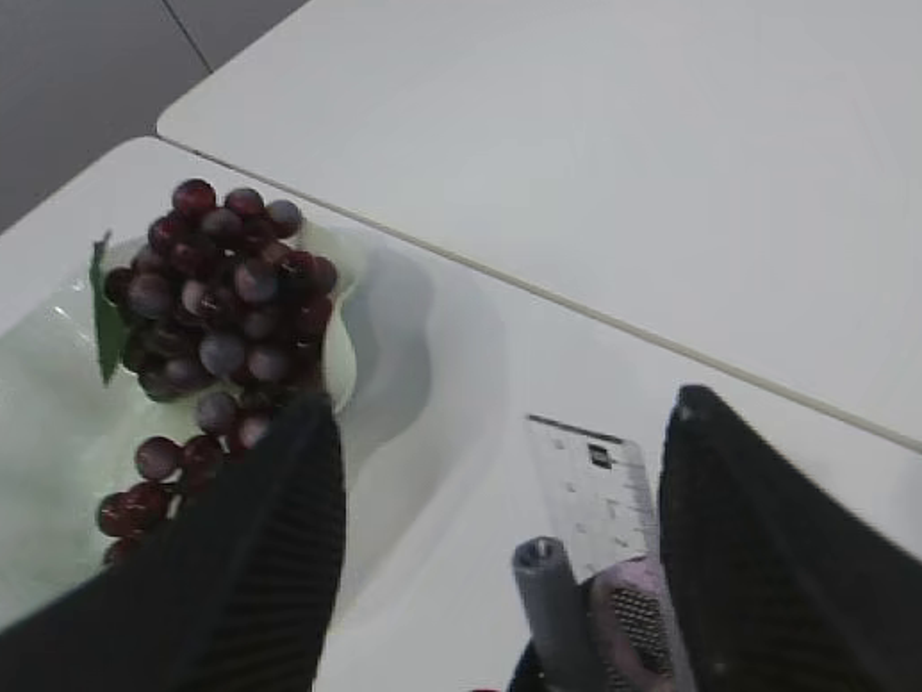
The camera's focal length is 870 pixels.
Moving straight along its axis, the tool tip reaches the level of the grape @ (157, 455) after 20.7 cm.
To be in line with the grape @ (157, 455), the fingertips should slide 14.2 cm left.
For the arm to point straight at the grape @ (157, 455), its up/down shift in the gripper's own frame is 17.0 cm down.
